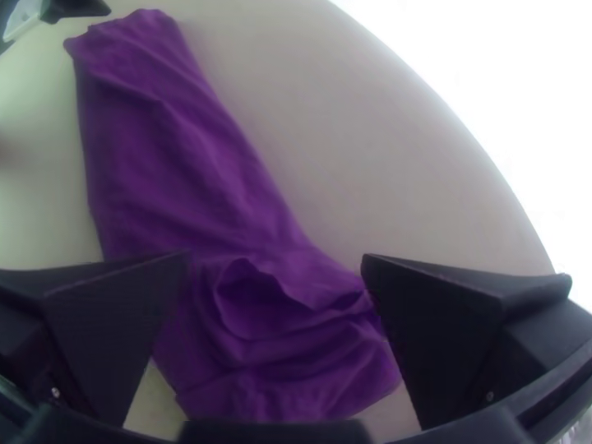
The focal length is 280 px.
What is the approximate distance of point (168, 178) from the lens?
23.9 cm

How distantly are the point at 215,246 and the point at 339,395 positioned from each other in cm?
16.5

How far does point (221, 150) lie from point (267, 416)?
239mm

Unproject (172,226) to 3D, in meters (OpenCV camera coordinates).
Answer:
(-0.106, 0.006, 0.228)

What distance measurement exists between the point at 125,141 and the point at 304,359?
267 mm

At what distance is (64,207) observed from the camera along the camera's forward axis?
0.24 metres

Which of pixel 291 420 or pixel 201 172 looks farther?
pixel 201 172

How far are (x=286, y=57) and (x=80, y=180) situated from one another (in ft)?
0.99

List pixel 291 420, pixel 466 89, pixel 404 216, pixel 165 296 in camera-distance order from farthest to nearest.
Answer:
pixel 466 89 > pixel 404 216 > pixel 291 420 > pixel 165 296

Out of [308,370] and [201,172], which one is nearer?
[308,370]

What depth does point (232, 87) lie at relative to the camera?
0.30m

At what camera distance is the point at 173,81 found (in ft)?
0.88

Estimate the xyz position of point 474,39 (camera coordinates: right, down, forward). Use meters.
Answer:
(0.375, -0.351, 0.395)

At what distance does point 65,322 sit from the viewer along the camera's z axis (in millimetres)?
36

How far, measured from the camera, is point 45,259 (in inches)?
8.95

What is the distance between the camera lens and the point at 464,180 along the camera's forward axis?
316 millimetres

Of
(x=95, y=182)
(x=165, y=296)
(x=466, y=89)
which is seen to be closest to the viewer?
(x=165, y=296)

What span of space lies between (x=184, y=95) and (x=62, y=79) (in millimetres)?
250

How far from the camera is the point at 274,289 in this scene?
20.8 cm

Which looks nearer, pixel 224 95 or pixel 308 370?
pixel 308 370

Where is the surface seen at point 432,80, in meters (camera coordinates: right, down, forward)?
(0.212, -0.206, 0.351)

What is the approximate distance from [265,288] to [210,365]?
0.08m

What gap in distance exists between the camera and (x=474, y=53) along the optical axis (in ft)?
1.32
